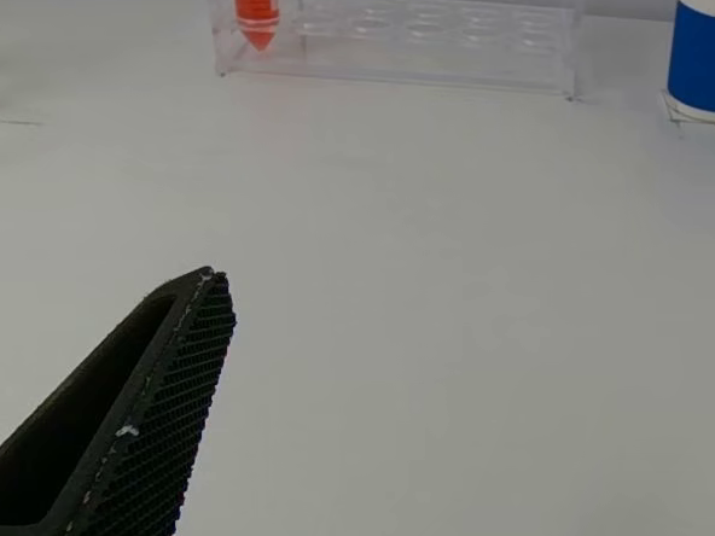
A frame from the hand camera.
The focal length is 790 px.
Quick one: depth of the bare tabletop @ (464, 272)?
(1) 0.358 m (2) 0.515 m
(1) 0.358 m
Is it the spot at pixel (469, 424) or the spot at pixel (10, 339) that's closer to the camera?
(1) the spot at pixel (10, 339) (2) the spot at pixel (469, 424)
(2) the spot at pixel (469, 424)
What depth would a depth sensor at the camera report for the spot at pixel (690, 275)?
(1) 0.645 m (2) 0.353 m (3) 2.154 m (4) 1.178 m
(2) 0.353 m
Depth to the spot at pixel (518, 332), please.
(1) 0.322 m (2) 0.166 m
(1) 0.322 m
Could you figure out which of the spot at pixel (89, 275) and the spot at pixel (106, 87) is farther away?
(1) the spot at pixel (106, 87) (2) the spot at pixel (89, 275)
(1) the spot at pixel (106, 87)
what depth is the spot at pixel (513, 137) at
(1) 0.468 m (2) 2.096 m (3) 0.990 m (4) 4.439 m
(1) 0.468 m
